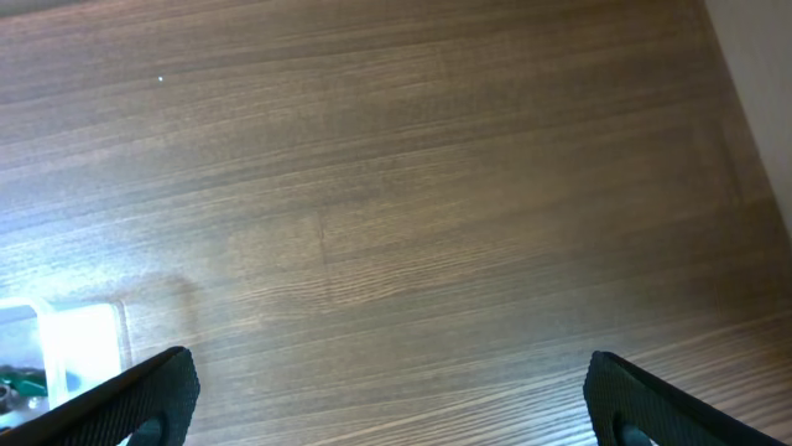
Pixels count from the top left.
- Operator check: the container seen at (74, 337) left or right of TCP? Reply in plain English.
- Easy: left.
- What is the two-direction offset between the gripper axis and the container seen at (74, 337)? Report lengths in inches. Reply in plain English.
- Go 12.3 inches to the left and 7.7 inches down.
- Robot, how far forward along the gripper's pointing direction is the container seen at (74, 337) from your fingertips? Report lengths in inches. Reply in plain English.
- It's 9.2 inches.
